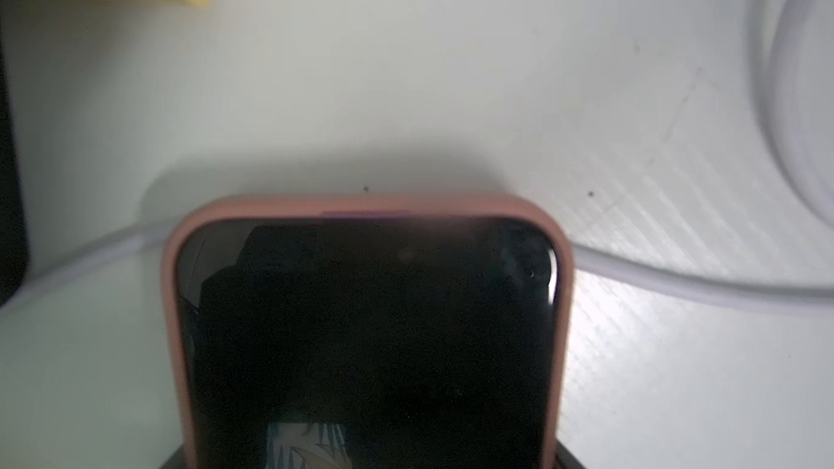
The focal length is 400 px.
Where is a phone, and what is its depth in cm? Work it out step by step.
Position in the image: (366, 320)
Edge pixels: (177, 389), (559, 389)
Apparent size = 559 - 177 = 382 px
Physical size ≈ 7.1 cm
Distance = focal length * physical size / apparent size = 400 * 7.1 / 382 = 7.4 cm
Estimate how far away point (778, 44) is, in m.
0.075
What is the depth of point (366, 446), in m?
0.078
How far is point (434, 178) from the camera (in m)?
0.082
